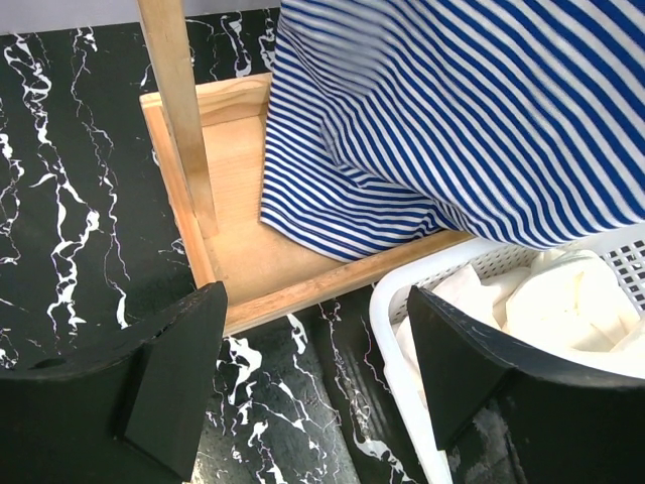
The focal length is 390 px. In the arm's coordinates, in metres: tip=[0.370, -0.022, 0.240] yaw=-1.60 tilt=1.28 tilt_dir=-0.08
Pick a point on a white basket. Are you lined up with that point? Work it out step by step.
White basket: pixel (621, 247)
Going straight down, the gripper lands at: (275, 364)
Gap right in the image ≈ 0.361 m
Gap up in the image ≈ 0.127 m
Image right, in the arm's axes = (cos(yaw), sin(yaw)) = (cos(-1.60), sin(-1.60)) = (-0.029, -1.000)
Image up, in the arm's axes = (-sin(yaw), cos(yaw)) = (1.000, -0.029)
Move = gap right × image right + gap up × image up = 0.361 × (-0.029, -1.000) + 0.127 × (1.000, -0.029) = (0.117, -0.365) m
Target = tip + move = (0.370, -0.022) + (0.117, -0.365) = (0.487, -0.387) m
Distance to move = √(0.117² + (-0.365)²) = 0.383 m
Lined up (within 0.02 m)? 0.383 ≥ 0.02, so no
